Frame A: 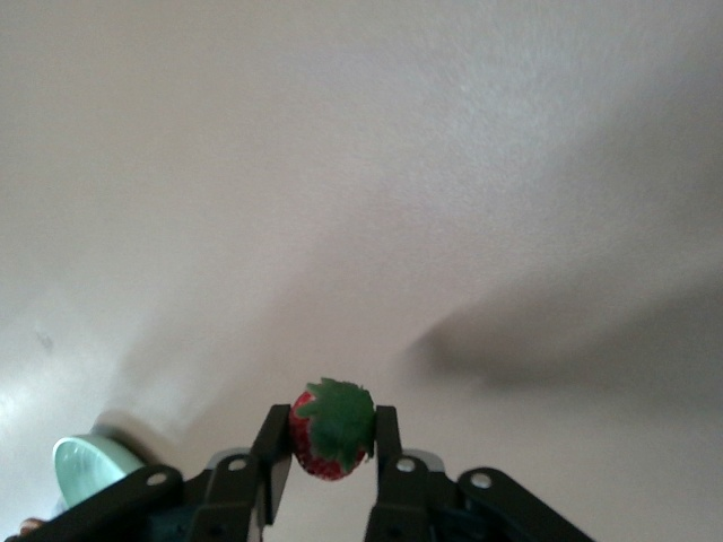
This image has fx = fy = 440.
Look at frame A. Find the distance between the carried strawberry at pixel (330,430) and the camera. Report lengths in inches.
about 5.3 in
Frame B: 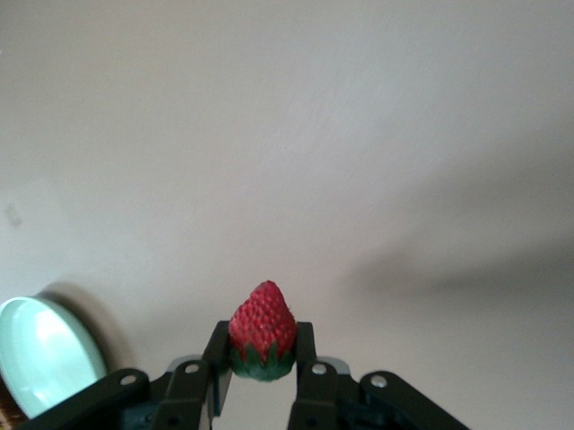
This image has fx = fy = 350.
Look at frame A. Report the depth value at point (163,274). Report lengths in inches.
about 11.5 in
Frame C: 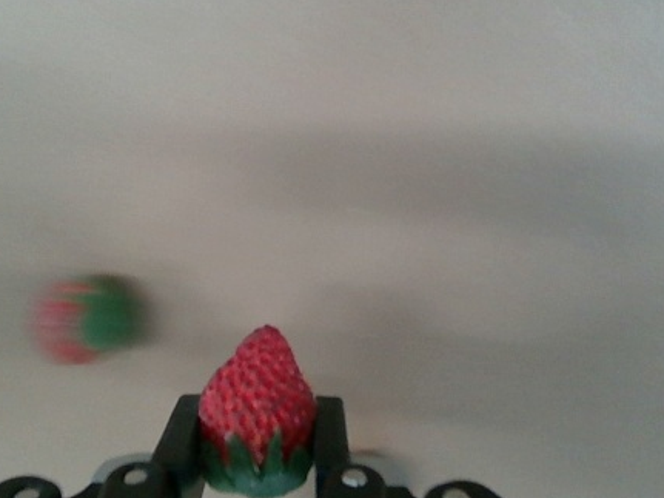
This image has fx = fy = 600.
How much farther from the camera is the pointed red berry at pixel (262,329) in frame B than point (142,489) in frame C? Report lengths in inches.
1.2 in
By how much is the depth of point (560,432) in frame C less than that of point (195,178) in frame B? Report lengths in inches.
1.9 in
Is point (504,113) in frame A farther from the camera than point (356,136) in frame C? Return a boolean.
false
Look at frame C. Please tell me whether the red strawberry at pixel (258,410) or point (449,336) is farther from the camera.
point (449,336)
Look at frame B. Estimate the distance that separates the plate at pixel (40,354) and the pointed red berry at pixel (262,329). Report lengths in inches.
about 18.0 in
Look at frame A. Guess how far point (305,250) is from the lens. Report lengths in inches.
about 8.7 in
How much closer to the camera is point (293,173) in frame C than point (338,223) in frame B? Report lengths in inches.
1.5 in
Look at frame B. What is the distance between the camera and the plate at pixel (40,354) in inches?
about 17.7 in
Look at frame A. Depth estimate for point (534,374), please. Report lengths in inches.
about 7.0 in
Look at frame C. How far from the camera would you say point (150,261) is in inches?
about 8.8 in
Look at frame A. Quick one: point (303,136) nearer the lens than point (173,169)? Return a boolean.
true
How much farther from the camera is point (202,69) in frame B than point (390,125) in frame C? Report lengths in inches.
2.5 in
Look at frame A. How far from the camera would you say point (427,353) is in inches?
about 7.9 in
